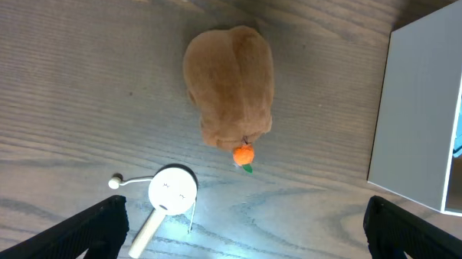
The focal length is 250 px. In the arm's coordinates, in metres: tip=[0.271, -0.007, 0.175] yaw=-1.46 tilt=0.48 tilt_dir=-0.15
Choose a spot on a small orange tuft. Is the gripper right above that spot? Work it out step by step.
Small orange tuft: pixel (244, 151)
Where the gripper would land: (219, 153)
Offset right in the image ~ 0.021 m
Offset up in the image ~ 0.008 m
Image right, in the arm's axes = (cos(yaw), sin(yaw)) = (cos(-1.46), sin(-1.46)) = (0.111, -0.994)
Image up, in the arm's axes = (-sin(yaw), cos(yaw)) = (0.994, 0.111)
Move = offset right * image right + offset up * image up = 0.021 * (0.111, -0.994) + 0.008 * (0.994, 0.111) = (0.010, -0.020) m
Target = tip + move = (0.271, -0.007) + (0.010, -0.020) = (0.281, -0.027) m
Distance to move = sqrt(0.010**2 + (-0.020)**2) = 0.022 m
Lined up (within 0.02 m)? 0.022 >= 0.02, so no
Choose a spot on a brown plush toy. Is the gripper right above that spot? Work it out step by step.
Brown plush toy: pixel (227, 64)
Where the gripper would land: (219, 153)
Offset right in the image ~ 0.002 m
Offset up in the image ~ 0.080 m
Image right, in the arm's axes = (cos(yaw), sin(yaw)) = (cos(-1.46), sin(-1.46)) = (0.111, -0.994)
Image up, in the arm's axes = (-sin(yaw), cos(yaw)) = (0.994, 0.111)
Move = offset right * image right + offset up * image up = 0.002 * (0.111, -0.994) + 0.080 * (0.994, 0.111) = (0.080, 0.007) m
Target = tip + move = (0.271, -0.007) + (0.080, 0.007) = (0.351, 0.000) m
Distance to move = sqrt(0.080**2 + 0.007**2) = 0.080 m
Lined up (within 0.02 m)? 0.080 >= 0.02, so no
